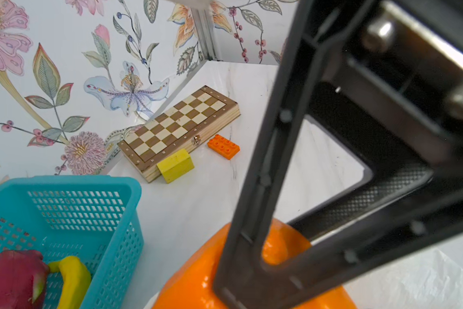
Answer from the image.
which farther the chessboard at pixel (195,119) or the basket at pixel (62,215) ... chessboard
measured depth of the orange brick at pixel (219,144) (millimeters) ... 542
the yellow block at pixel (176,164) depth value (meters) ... 0.501
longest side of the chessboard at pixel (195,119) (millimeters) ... 239
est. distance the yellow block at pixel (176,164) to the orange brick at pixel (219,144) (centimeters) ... 9.5
